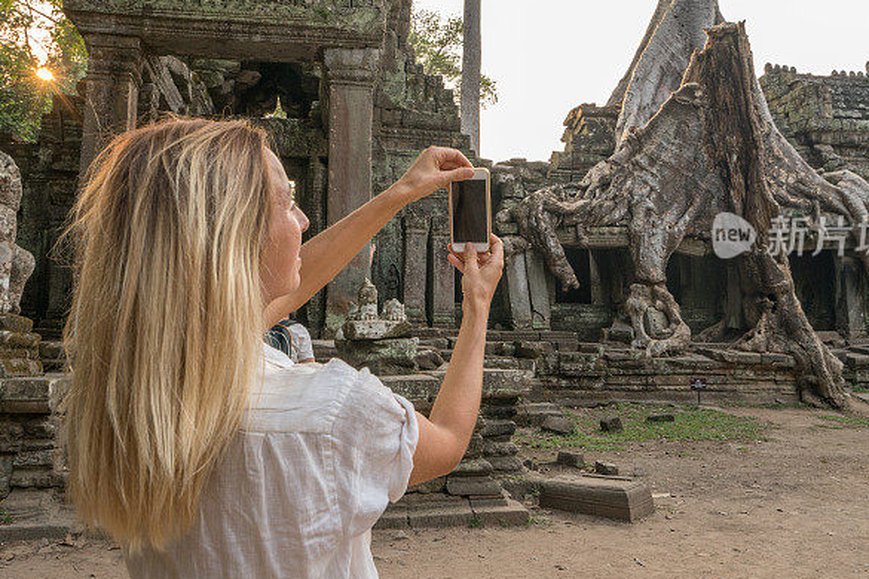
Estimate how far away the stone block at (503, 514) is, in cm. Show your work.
Endpoints: (472, 513), (529, 513)
Real size ≈ 37.0 cm
Size in pixels = 529 - 472 = 57 px
Focal length ≈ 680 px
Depth = focal length × real size / size in pixels = 680 × 37.0 / 57 = 441.4 cm
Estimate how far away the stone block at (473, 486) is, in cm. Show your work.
Endpoints: (445, 486), (501, 487)
Real size ≈ 38.6 cm
Size in pixels = √((501 - 445)² + (487 - 486)²) = 56 px
Depth = focal length × real size / size in pixels = 680 × 38.6 / 56 = 468.7 cm
